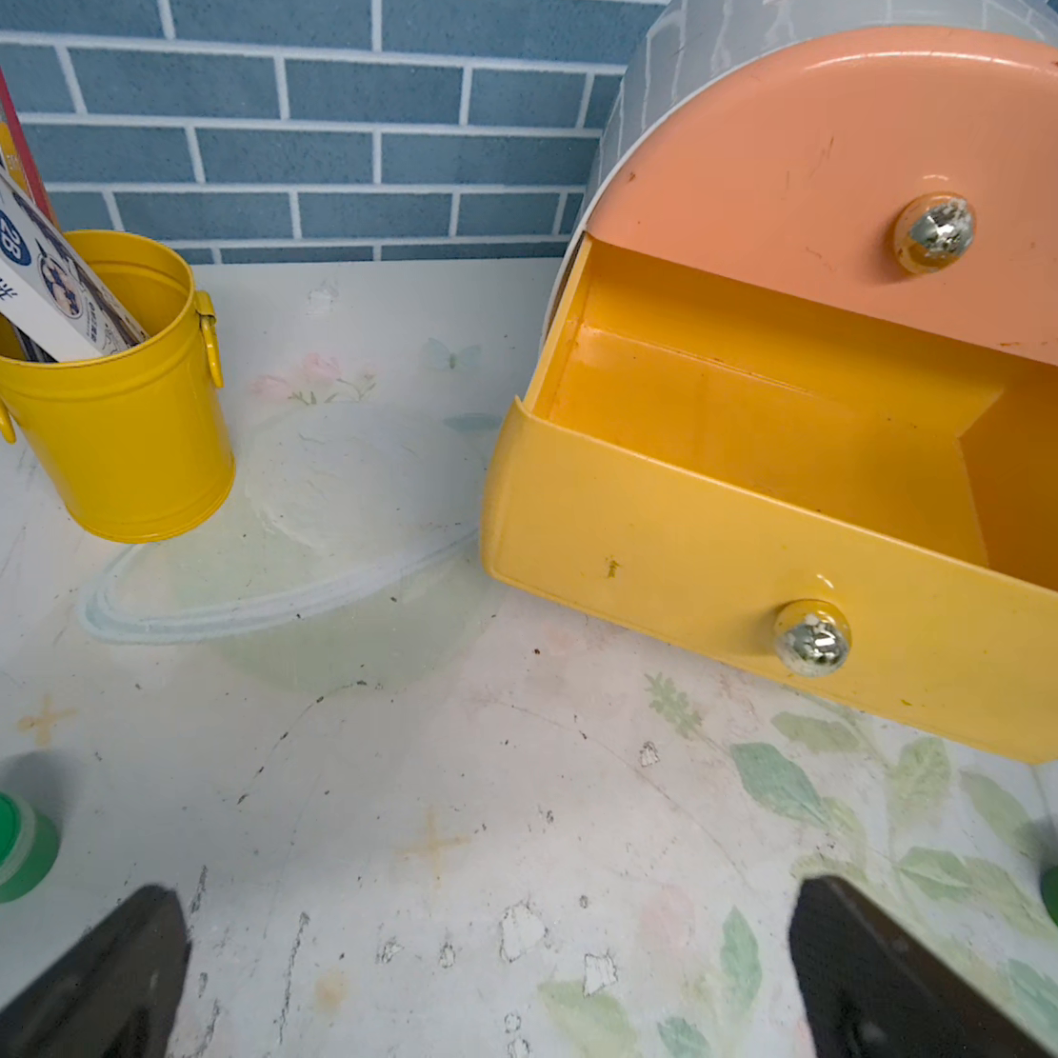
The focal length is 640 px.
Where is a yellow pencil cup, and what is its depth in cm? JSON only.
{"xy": [120, 421], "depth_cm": 28.8}
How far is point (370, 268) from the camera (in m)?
0.52
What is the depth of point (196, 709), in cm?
30.4
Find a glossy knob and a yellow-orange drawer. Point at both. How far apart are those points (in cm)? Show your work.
Glossy knob: at (811, 635), depth ~ 19.6 cm
Yellow-orange drawer: at (754, 449), depth ~ 30.9 cm
Difference across the image ~ 7.2 cm
Depth difference = 30.9 - 19.6 = 11.3 cm
Distance = sqrt(difference across the image**2 + depth difference**2) = sqrt(7.2**2 + 11.3**2) = 13.4 cm
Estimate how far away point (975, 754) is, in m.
0.35
